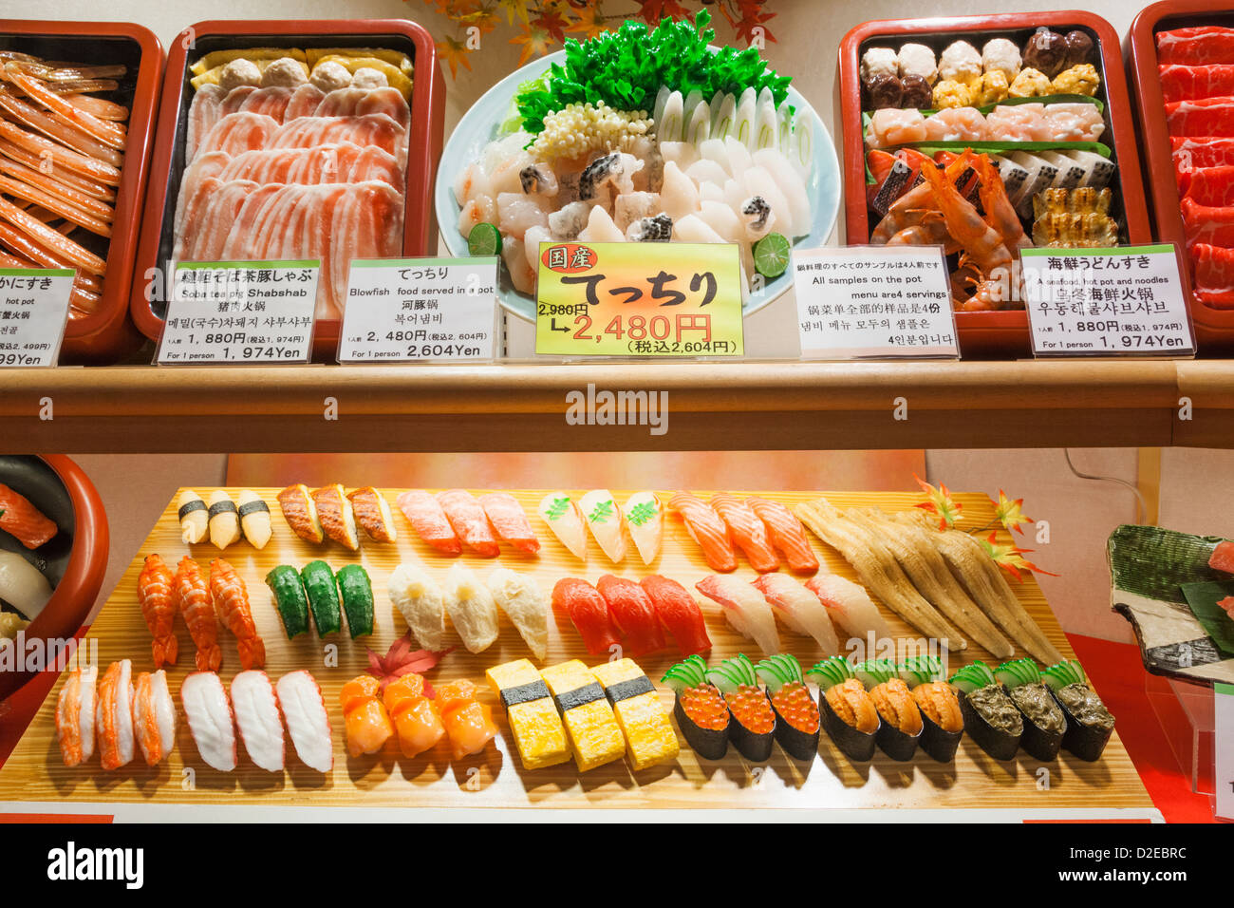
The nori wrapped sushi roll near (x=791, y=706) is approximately 1.0 in in width.
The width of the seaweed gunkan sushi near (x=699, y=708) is 1.3 in.
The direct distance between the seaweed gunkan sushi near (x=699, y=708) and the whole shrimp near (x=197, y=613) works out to 13.4 in.
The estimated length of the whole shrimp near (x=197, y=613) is 3.1 in.
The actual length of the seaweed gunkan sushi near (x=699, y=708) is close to 2.5 in.
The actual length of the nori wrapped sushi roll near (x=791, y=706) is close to 2.6 in.
